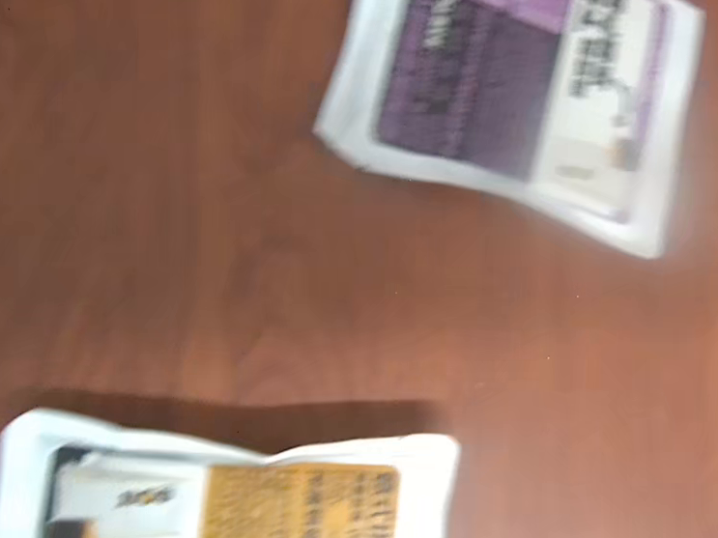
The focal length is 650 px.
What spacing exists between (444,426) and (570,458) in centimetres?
4.7

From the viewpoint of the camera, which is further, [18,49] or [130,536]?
[18,49]

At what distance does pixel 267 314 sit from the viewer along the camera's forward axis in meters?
0.217

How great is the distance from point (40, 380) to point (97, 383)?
0.014 m

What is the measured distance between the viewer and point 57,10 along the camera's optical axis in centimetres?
22.1

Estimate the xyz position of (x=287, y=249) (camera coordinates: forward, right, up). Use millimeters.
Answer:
(219, -20, 5)

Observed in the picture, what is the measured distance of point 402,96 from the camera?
0.693ft

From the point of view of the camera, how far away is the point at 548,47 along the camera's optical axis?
0.211m

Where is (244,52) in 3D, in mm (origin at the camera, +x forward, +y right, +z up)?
(223, -33, 64)

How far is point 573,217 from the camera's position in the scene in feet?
0.690

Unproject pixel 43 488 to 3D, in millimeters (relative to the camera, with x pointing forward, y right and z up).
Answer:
(197, -78, -54)

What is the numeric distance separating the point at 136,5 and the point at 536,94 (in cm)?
12.5

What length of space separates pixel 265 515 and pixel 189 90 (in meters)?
0.122

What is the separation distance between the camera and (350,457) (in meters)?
0.203

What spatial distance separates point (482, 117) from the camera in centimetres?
21.0

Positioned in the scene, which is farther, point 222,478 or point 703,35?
point 703,35

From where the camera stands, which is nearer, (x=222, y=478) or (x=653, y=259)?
(x=222, y=478)

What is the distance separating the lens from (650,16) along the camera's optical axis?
0.217 m

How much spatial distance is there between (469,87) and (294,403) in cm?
11.0

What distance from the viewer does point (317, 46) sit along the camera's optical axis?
224mm

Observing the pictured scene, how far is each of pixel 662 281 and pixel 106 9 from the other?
20.0 centimetres
